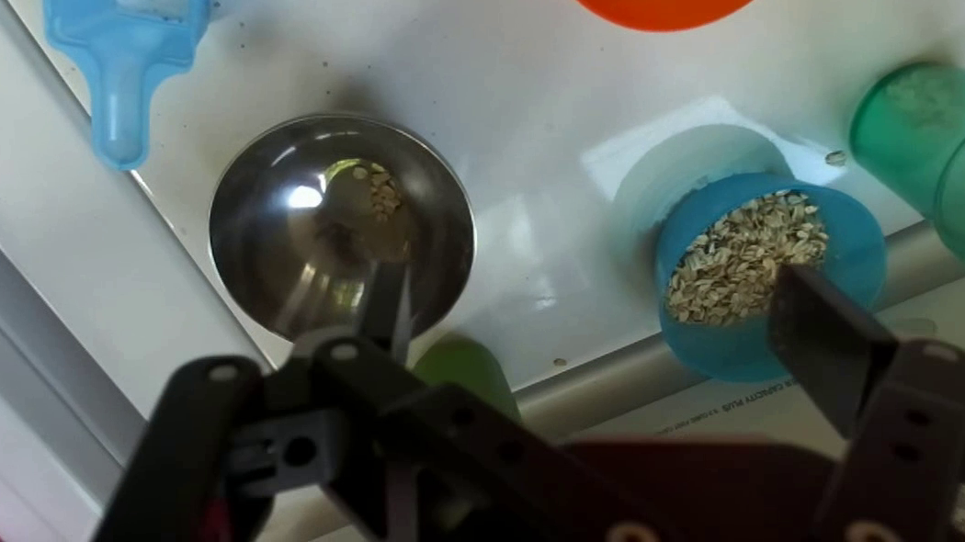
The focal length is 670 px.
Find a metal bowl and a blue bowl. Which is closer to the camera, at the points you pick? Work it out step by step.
Metal bowl: at (310, 223), depth ~ 34.8 cm
Blue bowl: at (726, 352), depth ~ 38.7 cm
Comparison: 34.8 < 38.7
Closer: metal bowl
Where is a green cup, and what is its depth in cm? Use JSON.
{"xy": [947, 125], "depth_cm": 29.2}
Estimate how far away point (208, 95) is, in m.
0.338
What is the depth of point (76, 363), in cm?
46.9
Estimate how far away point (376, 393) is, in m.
0.102
